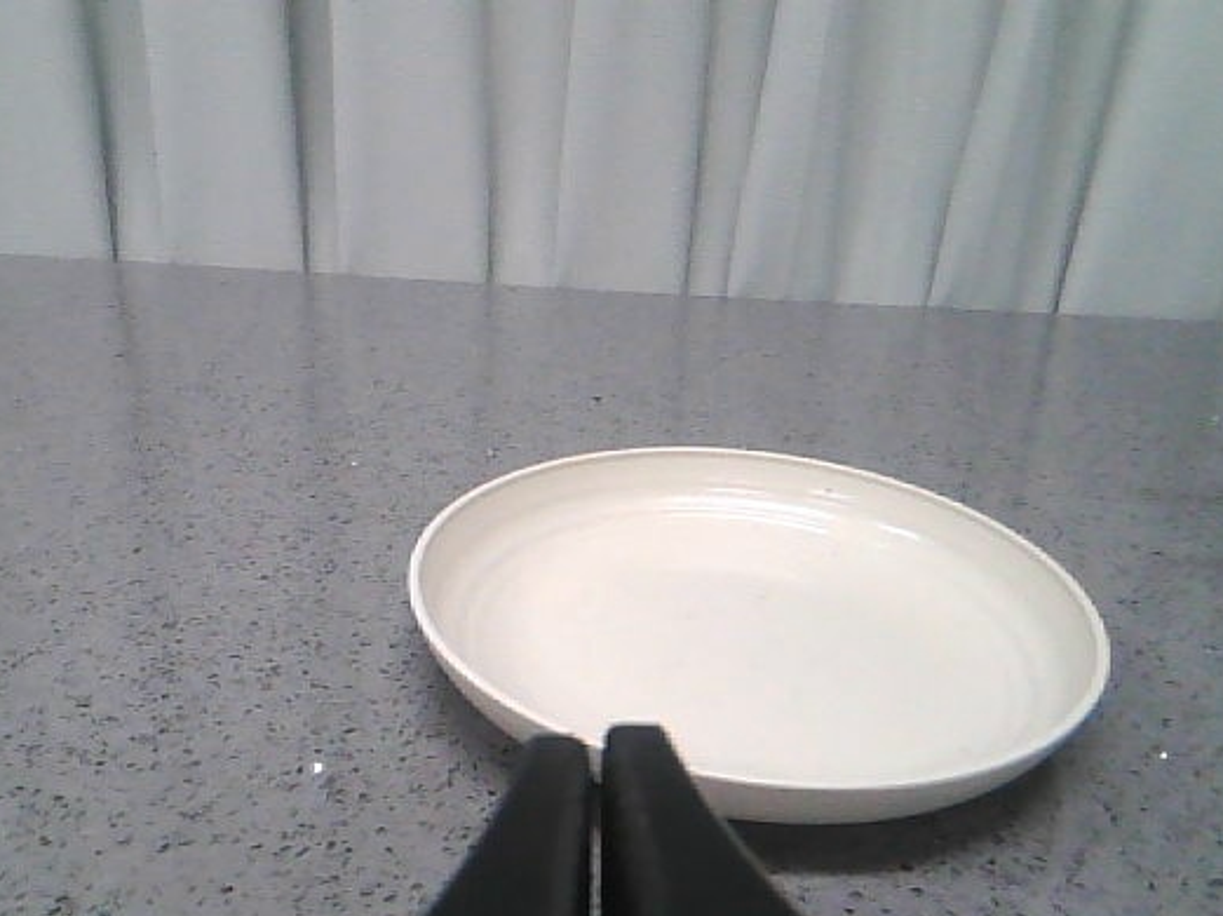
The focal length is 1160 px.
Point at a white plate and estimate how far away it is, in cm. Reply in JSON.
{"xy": [853, 651], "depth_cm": 34.3}
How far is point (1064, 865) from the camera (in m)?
0.275
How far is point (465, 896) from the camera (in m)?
0.084
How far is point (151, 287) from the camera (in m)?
0.705
